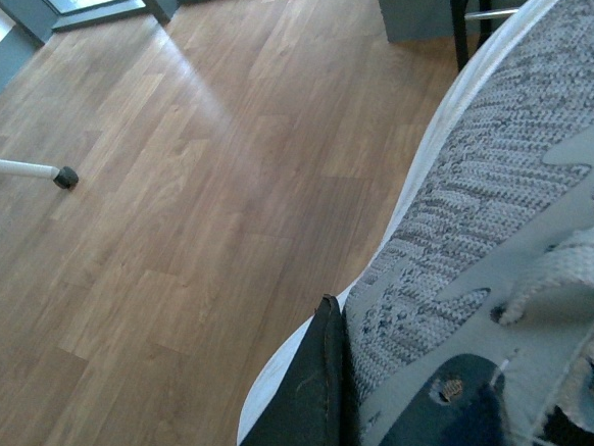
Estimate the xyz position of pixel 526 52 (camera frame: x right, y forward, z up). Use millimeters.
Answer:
(55, 96, 41)

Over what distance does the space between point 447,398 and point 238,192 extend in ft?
2.725

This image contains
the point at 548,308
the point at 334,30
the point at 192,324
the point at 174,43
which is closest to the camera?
the point at 548,308

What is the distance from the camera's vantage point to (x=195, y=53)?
125.6 cm

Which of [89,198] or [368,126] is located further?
[89,198]

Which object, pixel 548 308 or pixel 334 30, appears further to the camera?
pixel 334 30

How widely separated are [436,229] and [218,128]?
989mm

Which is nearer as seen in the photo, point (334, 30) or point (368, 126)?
point (368, 126)

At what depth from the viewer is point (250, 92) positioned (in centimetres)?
103.9

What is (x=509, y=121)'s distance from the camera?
3.40 inches

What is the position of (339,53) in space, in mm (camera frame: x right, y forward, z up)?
(101, 963, 403)

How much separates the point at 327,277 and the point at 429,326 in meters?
0.610

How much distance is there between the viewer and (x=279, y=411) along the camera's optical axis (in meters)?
0.063

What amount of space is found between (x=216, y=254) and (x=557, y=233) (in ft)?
2.527

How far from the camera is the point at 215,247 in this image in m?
0.819

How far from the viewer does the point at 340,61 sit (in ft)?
3.107

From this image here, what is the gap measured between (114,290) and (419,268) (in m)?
0.913

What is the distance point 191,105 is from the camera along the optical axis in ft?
3.674

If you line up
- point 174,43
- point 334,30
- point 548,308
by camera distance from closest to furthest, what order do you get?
point 548,308 < point 334,30 < point 174,43

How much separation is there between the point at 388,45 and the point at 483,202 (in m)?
0.928

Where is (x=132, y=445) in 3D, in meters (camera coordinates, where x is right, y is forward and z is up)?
(-0.272, 0.672, -0.367)

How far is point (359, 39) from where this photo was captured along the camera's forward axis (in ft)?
3.138

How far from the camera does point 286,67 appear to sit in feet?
3.367
